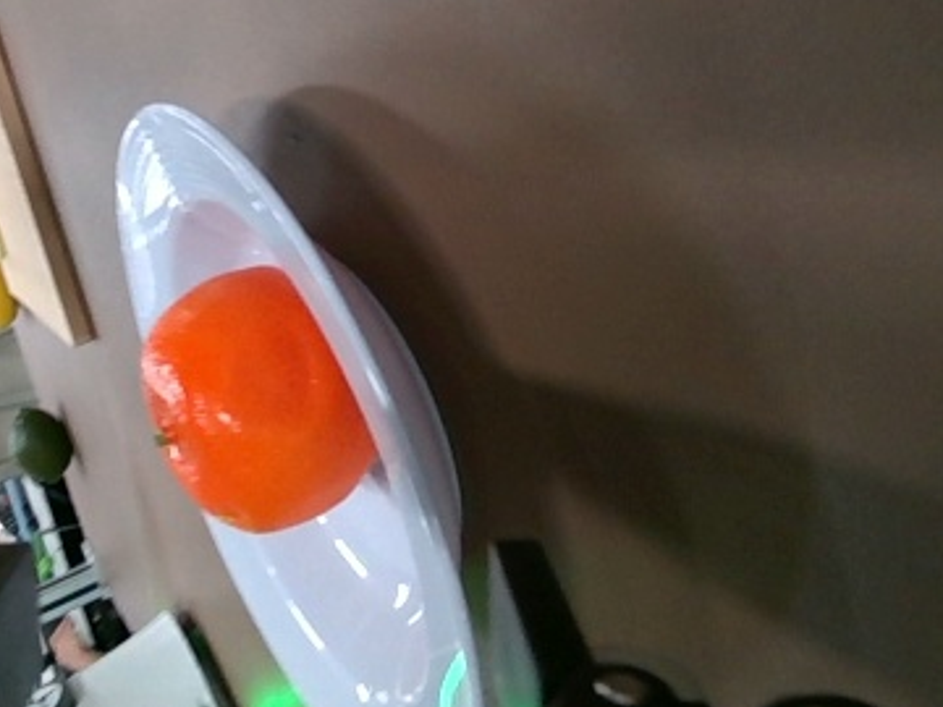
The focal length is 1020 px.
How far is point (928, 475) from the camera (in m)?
0.140
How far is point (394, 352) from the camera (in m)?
0.259
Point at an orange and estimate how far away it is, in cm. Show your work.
Location: (255, 396)
Edges: (195, 289), (306, 520)
Span in pixels = sqrt((306 - 195)**2 + (520 - 289)**2) = 256 px
Actual span ~ 7.1 cm
Distance from the camera = focal length * actual span / span in pixels = 1020 * 7.1 / 256 = 28.3 cm
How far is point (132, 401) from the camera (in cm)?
69.1
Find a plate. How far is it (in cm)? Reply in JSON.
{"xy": [365, 608], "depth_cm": 32.2}
